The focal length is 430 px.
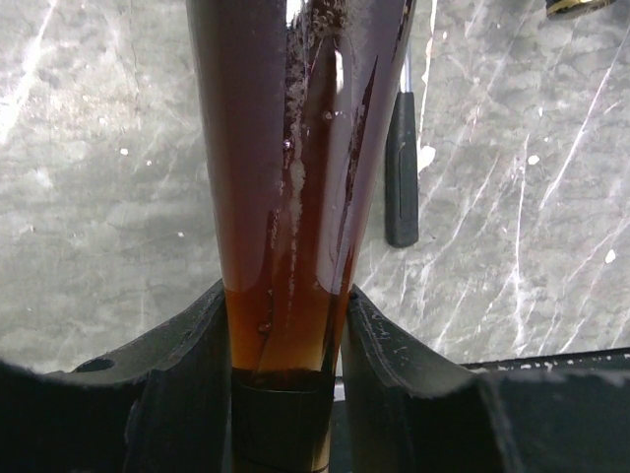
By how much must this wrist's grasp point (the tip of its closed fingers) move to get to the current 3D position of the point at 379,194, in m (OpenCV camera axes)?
(0.043, -0.041, 0.083)

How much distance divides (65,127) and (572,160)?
0.290 metres

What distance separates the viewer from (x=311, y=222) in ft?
0.343

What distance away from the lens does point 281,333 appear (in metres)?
0.111

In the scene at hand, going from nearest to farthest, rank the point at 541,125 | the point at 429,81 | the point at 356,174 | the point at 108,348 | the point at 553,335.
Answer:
the point at 356,174, the point at 108,348, the point at 429,81, the point at 541,125, the point at 553,335

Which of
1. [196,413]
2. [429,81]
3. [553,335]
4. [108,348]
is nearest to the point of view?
[196,413]

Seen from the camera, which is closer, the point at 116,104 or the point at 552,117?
the point at 116,104

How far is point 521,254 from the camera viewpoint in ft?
0.905

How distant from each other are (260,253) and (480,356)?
0.226m

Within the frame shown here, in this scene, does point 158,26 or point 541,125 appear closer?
point 158,26

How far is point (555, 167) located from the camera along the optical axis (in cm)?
27.3

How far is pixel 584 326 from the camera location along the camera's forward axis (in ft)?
1.016

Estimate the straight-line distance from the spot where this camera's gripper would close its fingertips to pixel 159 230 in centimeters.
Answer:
8.3

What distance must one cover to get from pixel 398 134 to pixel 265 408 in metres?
0.155

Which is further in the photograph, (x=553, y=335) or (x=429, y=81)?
(x=553, y=335)

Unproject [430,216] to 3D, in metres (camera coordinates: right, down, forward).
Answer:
(0.067, -0.012, 0.247)

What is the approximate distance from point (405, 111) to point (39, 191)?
174mm

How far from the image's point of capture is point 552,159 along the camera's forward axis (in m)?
0.271

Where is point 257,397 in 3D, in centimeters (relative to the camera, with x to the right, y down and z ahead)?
(-1.6, 4.5, 11.7)

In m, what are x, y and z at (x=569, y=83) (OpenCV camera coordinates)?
(0.158, -0.095, 0.264)

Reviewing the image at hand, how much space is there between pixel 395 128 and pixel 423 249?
0.073 meters

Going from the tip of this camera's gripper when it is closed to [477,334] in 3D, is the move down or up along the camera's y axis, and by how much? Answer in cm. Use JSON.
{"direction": "down", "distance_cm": 4.5}

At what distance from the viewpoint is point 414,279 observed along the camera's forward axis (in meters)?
0.251

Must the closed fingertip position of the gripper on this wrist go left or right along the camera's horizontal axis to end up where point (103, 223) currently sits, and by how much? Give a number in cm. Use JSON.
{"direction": "left", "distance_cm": 8.7}

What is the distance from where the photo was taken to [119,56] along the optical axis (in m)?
0.179

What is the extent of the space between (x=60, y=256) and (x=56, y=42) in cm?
8.9

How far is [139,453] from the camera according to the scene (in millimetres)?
60
